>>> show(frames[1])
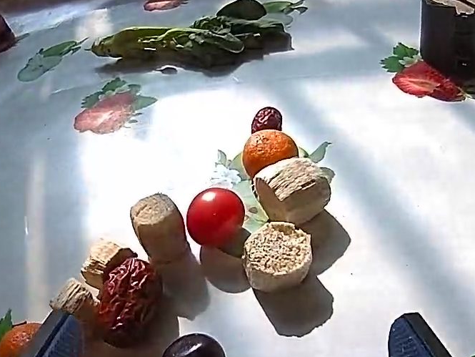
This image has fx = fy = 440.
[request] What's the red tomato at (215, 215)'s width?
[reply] 1.2 in
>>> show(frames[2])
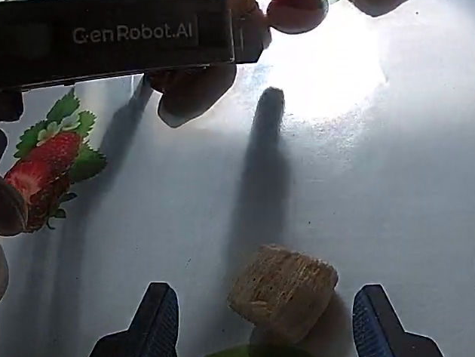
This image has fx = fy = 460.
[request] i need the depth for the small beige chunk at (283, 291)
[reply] 4.7 in
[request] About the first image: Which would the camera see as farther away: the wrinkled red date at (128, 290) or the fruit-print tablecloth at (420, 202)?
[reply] The fruit-print tablecloth
